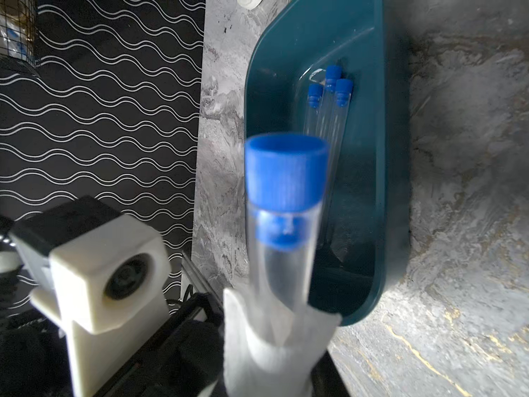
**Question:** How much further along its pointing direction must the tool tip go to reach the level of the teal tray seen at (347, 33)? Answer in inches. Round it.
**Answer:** It's 8 inches.

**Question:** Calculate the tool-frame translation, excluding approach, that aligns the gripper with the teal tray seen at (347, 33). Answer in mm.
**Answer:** You'd move 57 millimetres right and 125 millimetres up.

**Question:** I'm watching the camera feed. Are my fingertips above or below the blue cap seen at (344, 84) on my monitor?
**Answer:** The fingertips appear below the blue cap seen at (344, 84) in the camera image.

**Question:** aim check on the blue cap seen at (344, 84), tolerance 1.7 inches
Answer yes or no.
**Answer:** No.

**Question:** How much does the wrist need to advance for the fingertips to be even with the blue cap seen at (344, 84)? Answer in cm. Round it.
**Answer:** Still 18 centimetres.

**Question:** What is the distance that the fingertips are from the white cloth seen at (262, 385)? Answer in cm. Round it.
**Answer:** Something like 3 centimetres.

